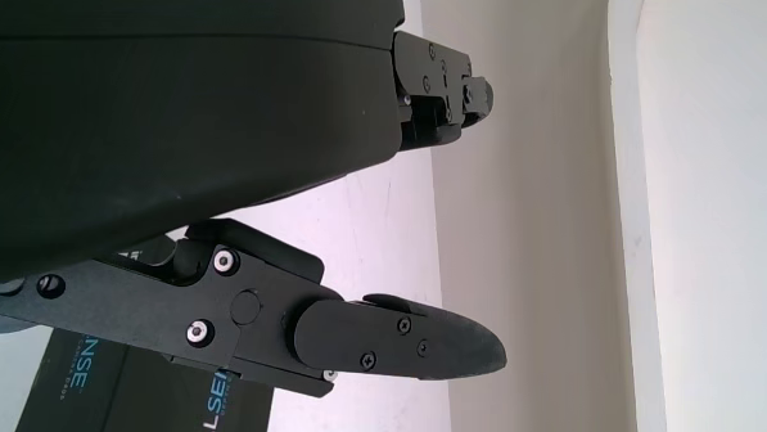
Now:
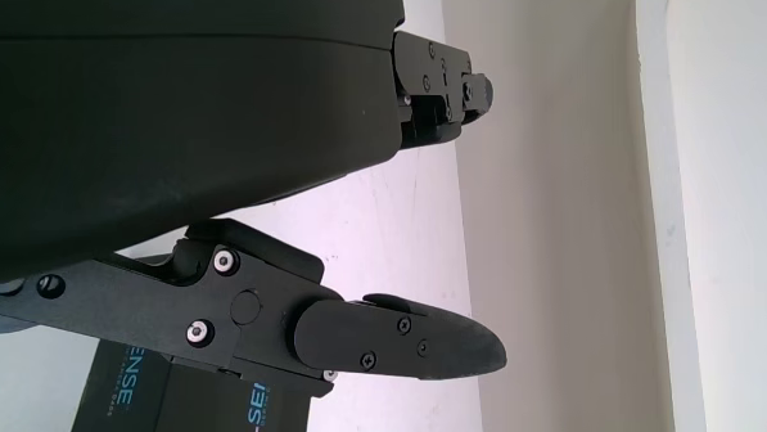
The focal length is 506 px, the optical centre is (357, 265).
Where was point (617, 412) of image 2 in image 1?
[582, 417]
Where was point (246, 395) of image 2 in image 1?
[206, 383]
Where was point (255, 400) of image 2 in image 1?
[215, 388]
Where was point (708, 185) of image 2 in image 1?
[674, 198]
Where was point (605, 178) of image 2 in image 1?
[576, 187]
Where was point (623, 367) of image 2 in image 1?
[589, 373]
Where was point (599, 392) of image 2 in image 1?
[565, 398]
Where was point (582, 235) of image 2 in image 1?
[553, 243]
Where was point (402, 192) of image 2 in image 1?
[377, 193]
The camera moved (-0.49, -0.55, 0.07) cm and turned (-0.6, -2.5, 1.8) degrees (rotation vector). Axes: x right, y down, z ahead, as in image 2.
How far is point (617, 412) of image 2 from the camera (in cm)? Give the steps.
In image 1: (582, 417)
Lens distortion: small
With the camera's turn undone = (582, 417) rotated by (0.6, 2.5, -1.8) degrees = (613, 407)
Parallax in y = 407 - 412 = -5 px, too small to triangulate
Depth ≈ 51.3 cm
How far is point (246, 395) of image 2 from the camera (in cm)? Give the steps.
In image 1: (206, 383)
Lens distortion: small
With the camera's turn undone = (206, 383) rotated by (0.6, 2.5, -1.8) degrees = (234, 380)
Parallax in y = 380 - 395 = -15 px
Pixels from centre = 380 - 265 = 115 px
Depth = (focal length × move down - pixels from centre × move ahead) / parallax = (506 × (-0.55) - 115 × 0.07) / (-15) = (-278.3 - 8.05) / (-15) = -286.35 / (-15) = 19.1 cm
